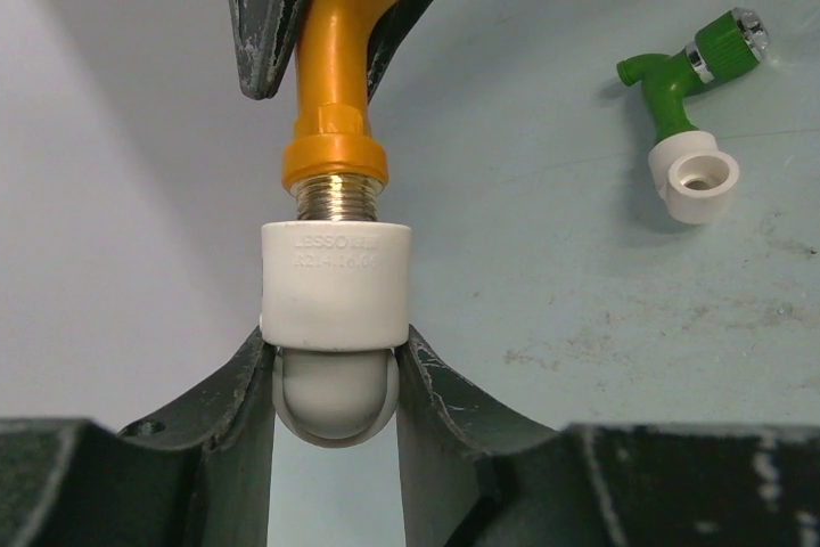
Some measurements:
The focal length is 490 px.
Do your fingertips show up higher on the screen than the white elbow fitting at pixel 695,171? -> No.
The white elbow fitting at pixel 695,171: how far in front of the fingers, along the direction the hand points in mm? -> Looking down the gripper's axis, the fingertips are behind the white elbow fitting at pixel 695,171 by 147 mm.
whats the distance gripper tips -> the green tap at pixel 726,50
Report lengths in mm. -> From the end effector fingertips to the green tap at pixel 726,50 it is 328 mm.
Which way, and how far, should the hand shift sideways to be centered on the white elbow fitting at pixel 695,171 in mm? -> Measured sideways from the fingers, the position of the white elbow fitting at pixel 695,171 is 208 mm to the right.
